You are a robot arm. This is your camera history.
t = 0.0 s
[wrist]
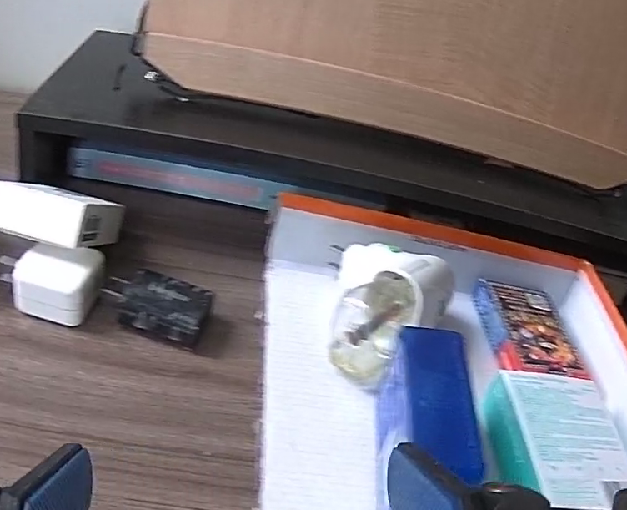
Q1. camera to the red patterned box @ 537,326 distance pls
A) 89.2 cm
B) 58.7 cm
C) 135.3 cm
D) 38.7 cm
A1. D)

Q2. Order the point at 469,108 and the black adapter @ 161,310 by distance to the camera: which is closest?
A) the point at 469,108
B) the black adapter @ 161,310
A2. B)

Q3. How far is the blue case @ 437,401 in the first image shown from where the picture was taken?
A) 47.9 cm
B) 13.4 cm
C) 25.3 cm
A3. C)

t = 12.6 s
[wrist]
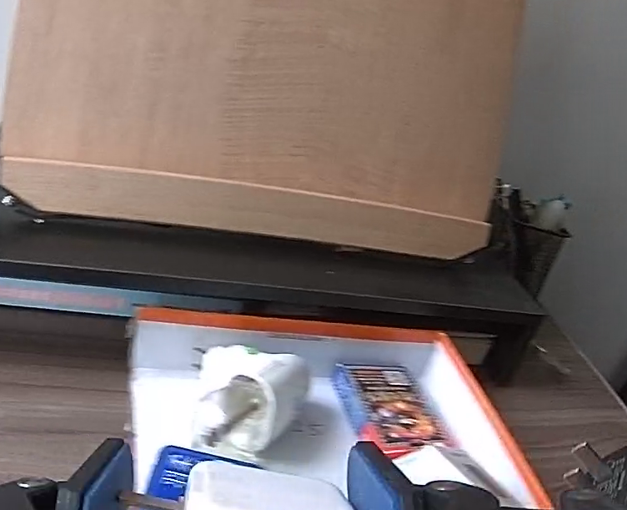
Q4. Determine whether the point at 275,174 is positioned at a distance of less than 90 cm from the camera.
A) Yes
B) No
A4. A)

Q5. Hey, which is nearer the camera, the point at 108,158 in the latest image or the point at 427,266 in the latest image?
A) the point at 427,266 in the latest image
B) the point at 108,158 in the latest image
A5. B)

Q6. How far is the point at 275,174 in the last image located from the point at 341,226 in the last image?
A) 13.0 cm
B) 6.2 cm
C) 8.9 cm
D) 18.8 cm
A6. B)

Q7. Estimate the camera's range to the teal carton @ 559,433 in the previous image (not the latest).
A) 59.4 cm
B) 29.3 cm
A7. B)

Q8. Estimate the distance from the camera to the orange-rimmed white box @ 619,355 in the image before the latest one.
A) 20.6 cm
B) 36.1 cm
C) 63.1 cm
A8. B)

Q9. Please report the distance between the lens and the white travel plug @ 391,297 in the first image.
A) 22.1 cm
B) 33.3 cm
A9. B)

